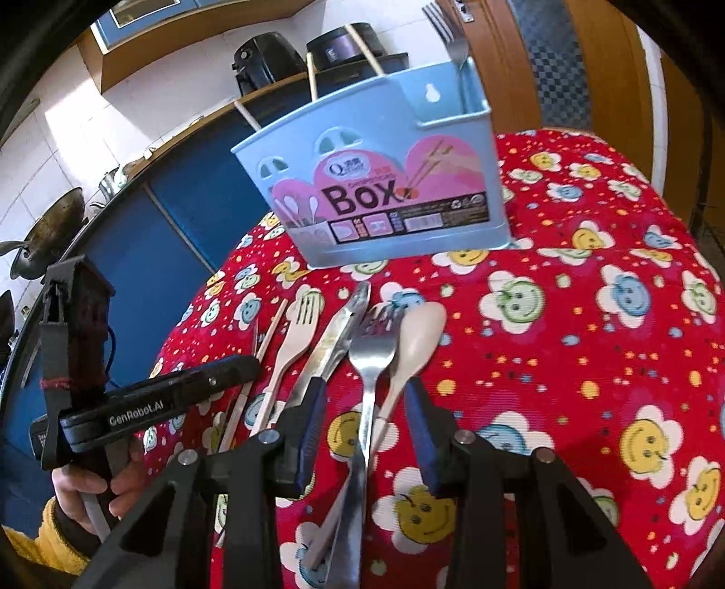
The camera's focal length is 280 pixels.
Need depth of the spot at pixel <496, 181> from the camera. 15.3 centimetres.
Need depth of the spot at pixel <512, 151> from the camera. 26.3 centimetres.
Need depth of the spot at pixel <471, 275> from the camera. 16.4 centimetres.
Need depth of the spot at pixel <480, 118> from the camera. 12.0 centimetres.
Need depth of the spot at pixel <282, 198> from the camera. 20.1 centimetres.
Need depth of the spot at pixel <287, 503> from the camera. 11.9 centimetres.
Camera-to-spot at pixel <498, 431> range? 10.7 centimetres.
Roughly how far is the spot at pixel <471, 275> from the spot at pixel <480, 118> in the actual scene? 9.9 centimetres.
